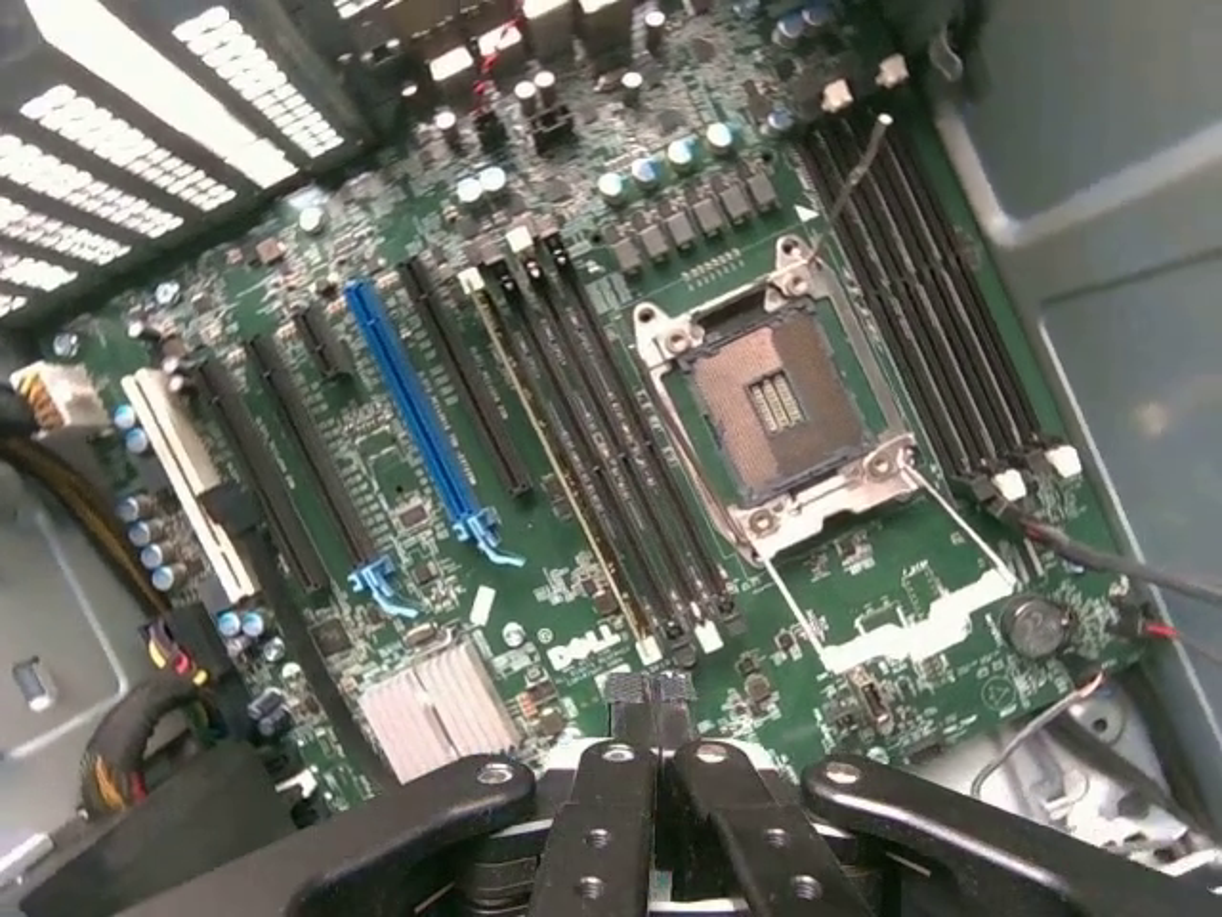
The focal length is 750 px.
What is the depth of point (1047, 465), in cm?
25.2
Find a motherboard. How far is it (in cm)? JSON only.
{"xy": [642, 371], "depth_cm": 26.8}
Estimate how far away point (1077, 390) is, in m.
0.258
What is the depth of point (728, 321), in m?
0.266
